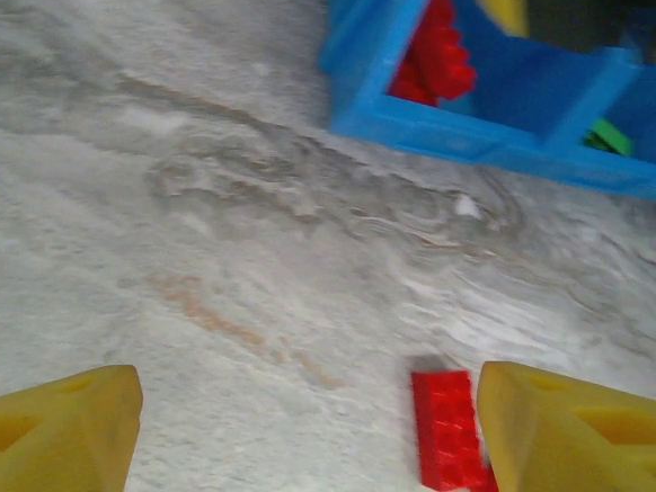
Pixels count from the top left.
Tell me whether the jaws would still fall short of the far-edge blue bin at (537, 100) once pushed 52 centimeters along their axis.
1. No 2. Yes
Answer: 1
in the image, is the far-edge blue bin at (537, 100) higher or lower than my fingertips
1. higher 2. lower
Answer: 1
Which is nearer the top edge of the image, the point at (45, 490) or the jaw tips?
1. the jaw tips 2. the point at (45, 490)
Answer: 1
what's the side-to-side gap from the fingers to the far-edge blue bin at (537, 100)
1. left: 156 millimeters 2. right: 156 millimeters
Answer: 2
